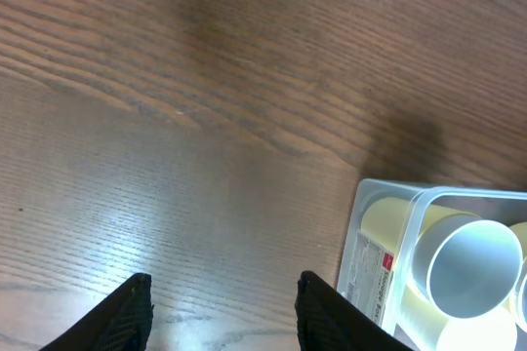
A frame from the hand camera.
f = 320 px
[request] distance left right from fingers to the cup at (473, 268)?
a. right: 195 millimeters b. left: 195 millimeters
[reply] a
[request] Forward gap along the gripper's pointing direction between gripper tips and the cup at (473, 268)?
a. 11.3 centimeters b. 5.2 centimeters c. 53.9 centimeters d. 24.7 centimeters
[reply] a
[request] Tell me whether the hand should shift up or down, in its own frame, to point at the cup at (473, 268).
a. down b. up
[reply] a
